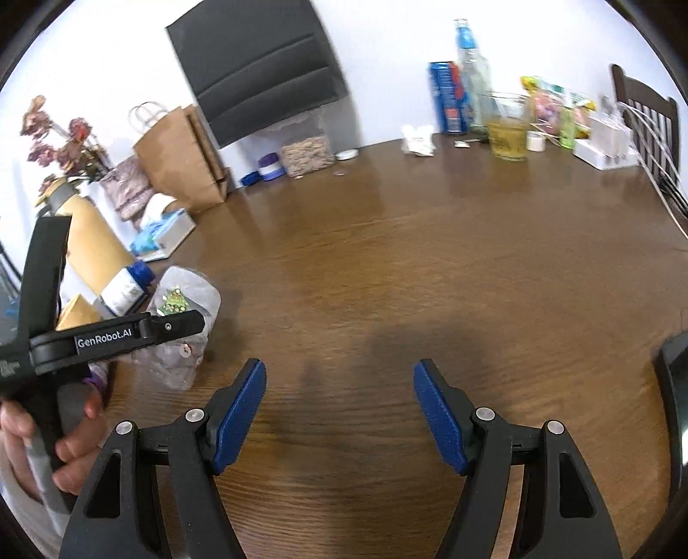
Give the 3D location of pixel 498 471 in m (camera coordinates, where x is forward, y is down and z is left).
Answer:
(0.047, 0.046, -0.040)

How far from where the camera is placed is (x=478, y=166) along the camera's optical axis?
31.8 centimetres

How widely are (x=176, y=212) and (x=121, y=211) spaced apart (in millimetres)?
255

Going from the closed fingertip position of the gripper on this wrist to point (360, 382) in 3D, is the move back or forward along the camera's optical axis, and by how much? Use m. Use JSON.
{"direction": "forward", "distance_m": 0.035}

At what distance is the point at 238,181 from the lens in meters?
0.58

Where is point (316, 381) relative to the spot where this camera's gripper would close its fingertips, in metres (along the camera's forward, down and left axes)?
(0.044, 0.025, 0.017)

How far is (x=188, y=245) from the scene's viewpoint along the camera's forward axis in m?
0.43

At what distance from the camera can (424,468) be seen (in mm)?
114

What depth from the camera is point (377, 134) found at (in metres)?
0.50

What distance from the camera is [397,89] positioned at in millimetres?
422

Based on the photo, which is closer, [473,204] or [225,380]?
[225,380]

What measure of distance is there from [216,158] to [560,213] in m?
0.66

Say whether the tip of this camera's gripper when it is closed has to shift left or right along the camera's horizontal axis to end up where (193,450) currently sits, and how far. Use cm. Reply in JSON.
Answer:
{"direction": "left", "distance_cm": 4.1}

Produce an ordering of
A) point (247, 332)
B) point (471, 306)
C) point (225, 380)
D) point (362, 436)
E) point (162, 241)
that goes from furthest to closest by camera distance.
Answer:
point (162, 241)
point (247, 332)
point (225, 380)
point (471, 306)
point (362, 436)

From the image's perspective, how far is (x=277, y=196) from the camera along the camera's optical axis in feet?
1.44

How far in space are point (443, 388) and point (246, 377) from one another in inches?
2.94

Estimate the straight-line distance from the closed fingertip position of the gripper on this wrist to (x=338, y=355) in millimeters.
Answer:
54

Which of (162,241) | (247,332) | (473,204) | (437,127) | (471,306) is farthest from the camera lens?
(437,127)

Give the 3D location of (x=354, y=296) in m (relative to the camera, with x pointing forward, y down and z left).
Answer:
(0.217, 0.004, -0.012)

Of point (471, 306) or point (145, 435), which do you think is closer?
point (145, 435)

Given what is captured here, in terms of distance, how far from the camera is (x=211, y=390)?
0.629 feet

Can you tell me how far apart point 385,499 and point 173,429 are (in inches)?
4.41

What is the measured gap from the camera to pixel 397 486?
111 millimetres

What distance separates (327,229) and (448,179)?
17.7 centimetres

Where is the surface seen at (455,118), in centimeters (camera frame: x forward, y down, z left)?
(41.2, -34.8, -23.2)

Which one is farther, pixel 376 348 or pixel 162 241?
pixel 162 241

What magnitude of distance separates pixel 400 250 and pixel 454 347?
11.2 centimetres
